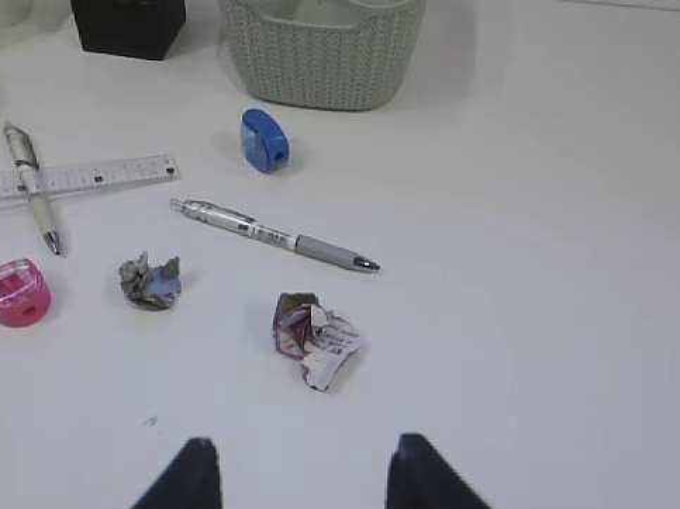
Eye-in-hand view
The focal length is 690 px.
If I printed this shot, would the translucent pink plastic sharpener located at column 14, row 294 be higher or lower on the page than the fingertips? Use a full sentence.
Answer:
The translucent pink plastic sharpener located at column 14, row 294 is higher in the shot.
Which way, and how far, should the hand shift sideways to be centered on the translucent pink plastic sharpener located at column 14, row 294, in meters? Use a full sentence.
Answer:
Lining my fingers up with the translucent pink plastic sharpener located at column 14, row 294 takes a sideways move of 0.161 m to the left.
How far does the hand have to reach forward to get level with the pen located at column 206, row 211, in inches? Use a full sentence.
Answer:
The gripper's remaining advance to be level with the pen located at column 206, row 211 is 13.8 in.
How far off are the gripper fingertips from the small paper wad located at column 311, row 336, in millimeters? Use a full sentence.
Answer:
The distance from the fingertips to the small paper wad located at column 311, row 336 is 271 mm.
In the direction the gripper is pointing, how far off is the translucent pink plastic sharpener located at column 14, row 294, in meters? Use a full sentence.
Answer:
In the gripper's forward direction, the gap from the tips to the translucent pink plastic sharpener located at column 14, row 294 measures 0.277 m.
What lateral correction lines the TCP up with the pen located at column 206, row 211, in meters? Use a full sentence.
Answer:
Taken left-right from the claw, the pen located at column 206, row 211 is located 0.057 m to the left.
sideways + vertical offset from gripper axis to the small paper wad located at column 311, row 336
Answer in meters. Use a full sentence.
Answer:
Aligning the claw with the small paper wad located at column 311, row 336 in the end effector's frame takes 0.011 m to the right and 0.103 m down.
